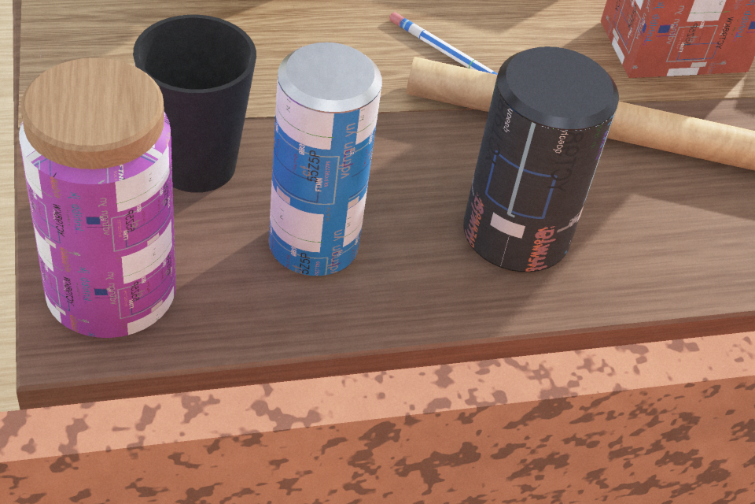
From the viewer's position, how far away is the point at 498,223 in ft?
2.215

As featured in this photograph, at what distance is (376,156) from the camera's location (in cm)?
75.5

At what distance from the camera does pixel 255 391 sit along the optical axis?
421 mm

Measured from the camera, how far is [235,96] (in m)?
0.663

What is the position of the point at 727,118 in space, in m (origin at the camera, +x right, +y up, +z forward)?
(0.241, 0.092, 0.816)

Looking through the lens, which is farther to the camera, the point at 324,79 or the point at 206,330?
the point at 206,330

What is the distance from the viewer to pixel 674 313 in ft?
2.275

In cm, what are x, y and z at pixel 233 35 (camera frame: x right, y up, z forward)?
(-8.3, 12.6, 68.8)

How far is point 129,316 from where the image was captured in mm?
624

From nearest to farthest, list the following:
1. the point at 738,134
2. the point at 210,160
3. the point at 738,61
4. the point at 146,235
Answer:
the point at 146,235 < the point at 210,160 < the point at 738,134 < the point at 738,61

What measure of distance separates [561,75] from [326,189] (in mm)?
140

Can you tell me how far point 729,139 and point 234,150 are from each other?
31.7 cm

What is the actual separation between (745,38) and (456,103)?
21.4cm

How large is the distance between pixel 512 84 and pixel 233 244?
18.9 cm

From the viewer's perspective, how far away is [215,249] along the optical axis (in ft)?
2.261

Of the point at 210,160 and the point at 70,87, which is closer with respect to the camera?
the point at 70,87

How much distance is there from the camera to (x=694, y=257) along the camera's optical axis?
0.726m
